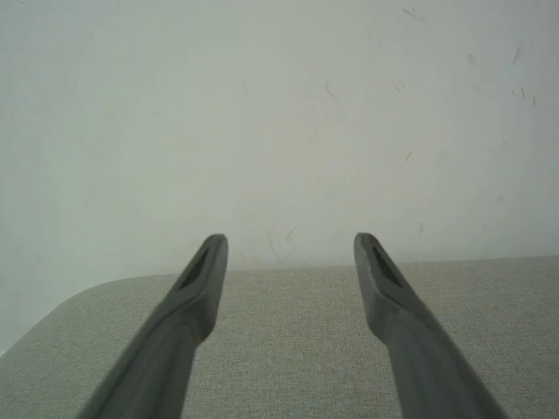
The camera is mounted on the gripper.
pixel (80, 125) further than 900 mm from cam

no

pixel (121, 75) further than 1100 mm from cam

no

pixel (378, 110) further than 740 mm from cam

no

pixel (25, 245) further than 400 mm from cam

yes

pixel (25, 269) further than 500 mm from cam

yes

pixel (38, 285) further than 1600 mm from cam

no

